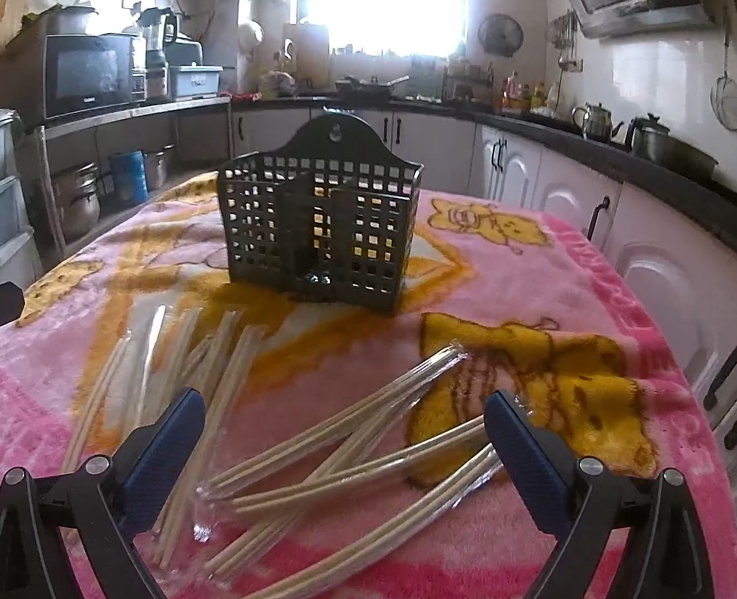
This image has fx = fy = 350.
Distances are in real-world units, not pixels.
pixel <496, 436> ↔ pixel <255, 385> distance: 0.171 meters
pixel <514, 272> depth: 0.389 meters
pixel <255, 385> distance from lens: 0.221 meters
depth excess of pixel <164, 90> over pixel <496, 436>: 0.860 meters
distance from camera to pixel <511, 525>: 0.145 meters
